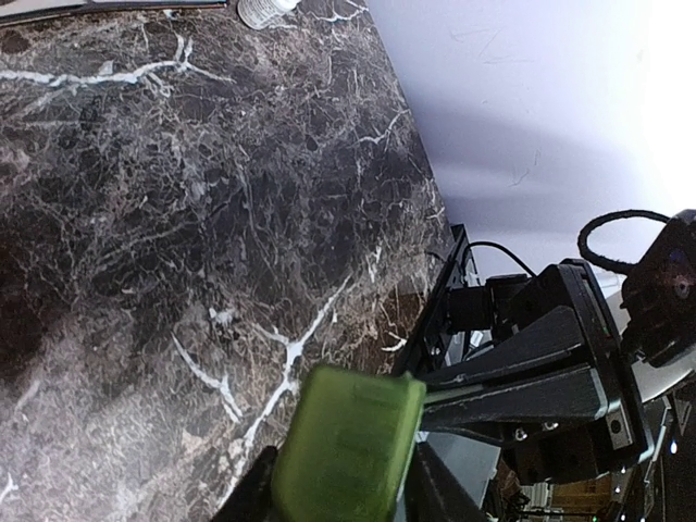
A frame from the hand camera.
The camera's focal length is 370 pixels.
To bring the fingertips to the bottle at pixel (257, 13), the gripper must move 3 inches to the left, 7 inches up and 10 inches forward.
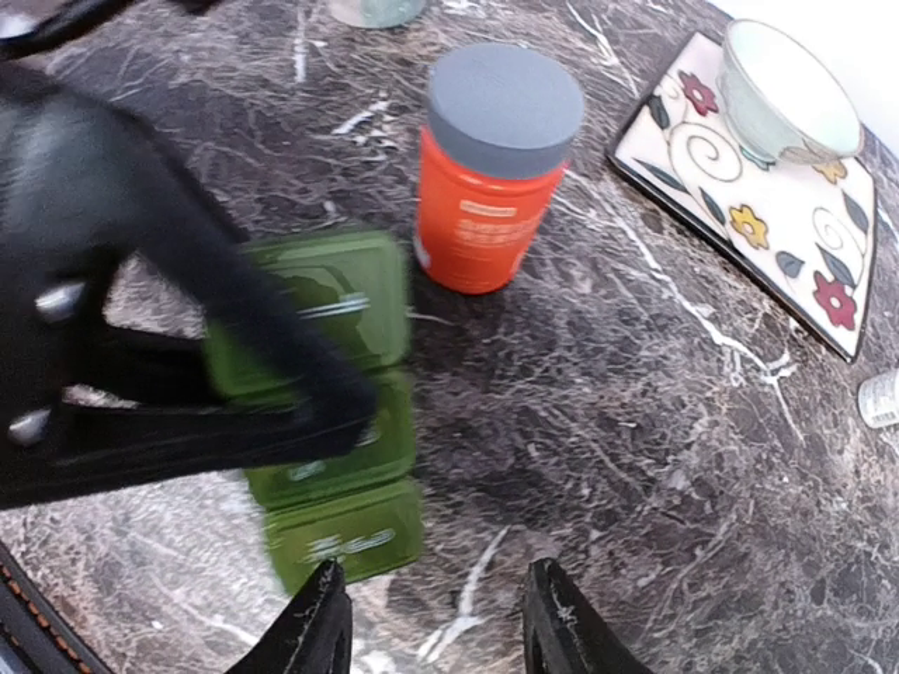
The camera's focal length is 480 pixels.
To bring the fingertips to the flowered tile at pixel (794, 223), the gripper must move 10 inches to the right, 2 inches up and 8 inches forward.
